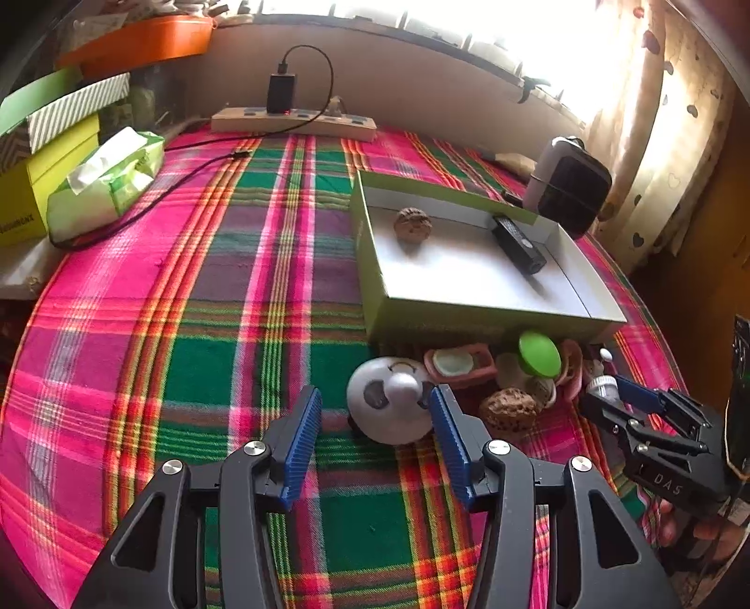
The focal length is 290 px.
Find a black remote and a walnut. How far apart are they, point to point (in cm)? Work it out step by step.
Black remote: pixel (521, 252), depth ~ 23.3 cm
Walnut: pixel (412, 227), depth ~ 20.7 cm
Offset in the image plane ~ 10.5 cm
Depth offset = 23.3 - 20.7 = 2.6 cm
Total distance = sqrt(offset in the image plane**2 + depth offset**2) = sqrt(10.5**2 + 2.6**2) = 10.8 cm
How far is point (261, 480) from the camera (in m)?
0.07
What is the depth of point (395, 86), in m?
0.43
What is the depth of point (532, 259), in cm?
22.4
